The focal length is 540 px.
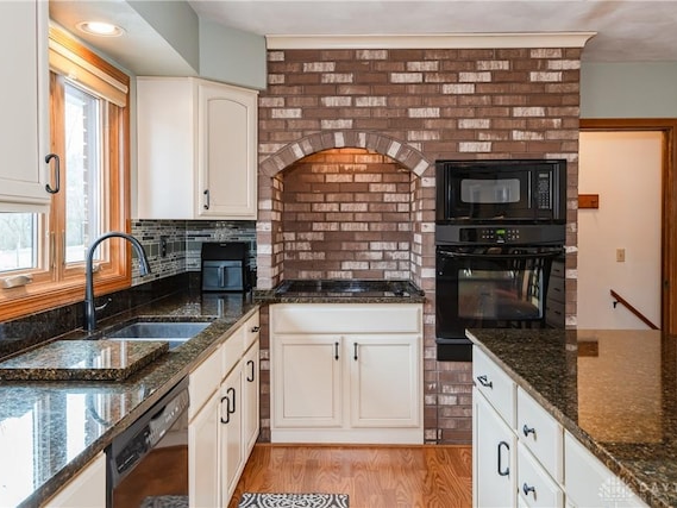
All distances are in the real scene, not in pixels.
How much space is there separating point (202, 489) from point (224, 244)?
1844 millimetres

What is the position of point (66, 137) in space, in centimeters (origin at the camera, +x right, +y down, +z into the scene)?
(-118, -51, 236)

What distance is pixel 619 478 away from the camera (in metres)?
0.94

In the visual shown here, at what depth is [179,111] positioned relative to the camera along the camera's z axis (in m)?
2.96

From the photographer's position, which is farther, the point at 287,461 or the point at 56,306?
the point at 287,461

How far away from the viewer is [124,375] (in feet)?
4.95

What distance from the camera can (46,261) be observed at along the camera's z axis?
2.19 m

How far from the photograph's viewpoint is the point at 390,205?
145 inches

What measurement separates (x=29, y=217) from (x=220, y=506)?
4.57 feet

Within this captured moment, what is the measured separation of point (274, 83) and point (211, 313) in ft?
4.67

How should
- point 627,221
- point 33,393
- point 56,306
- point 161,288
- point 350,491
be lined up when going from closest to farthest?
point 33,393 < point 56,306 < point 350,491 < point 161,288 < point 627,221

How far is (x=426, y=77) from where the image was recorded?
124 inches

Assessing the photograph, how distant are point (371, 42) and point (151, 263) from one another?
181 cm

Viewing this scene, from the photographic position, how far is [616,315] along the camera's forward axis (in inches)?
180

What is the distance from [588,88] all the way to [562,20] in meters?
0.81

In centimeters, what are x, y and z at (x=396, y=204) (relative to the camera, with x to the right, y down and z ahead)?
(40, -34, 367)

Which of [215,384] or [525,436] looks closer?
[525,436]

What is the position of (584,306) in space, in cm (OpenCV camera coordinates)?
(214, 45, 461)

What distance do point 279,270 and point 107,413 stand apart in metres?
2.27

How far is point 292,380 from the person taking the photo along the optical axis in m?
3.15

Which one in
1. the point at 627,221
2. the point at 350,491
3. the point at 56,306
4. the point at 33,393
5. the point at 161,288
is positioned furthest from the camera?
the point at 627,221

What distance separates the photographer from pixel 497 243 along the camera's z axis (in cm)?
312
